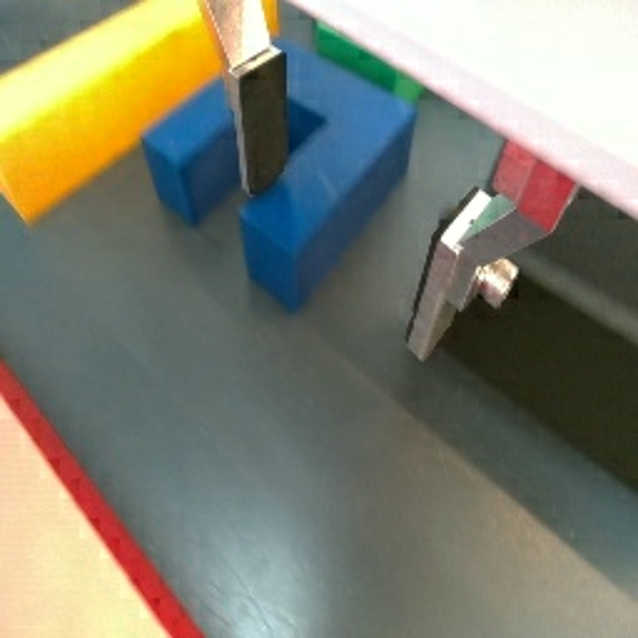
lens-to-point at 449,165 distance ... 9 inches
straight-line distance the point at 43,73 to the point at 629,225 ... 11 inches
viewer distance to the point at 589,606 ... 5 inches
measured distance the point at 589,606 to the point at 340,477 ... 3 inches
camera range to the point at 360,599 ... 5 inches
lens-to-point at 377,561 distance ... 5 inches
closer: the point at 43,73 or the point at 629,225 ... the point at 629,225
